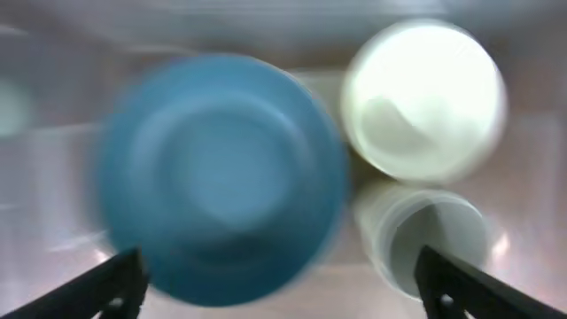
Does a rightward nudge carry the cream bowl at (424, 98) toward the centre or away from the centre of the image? away from the centre
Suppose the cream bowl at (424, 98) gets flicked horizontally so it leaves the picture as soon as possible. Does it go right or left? right
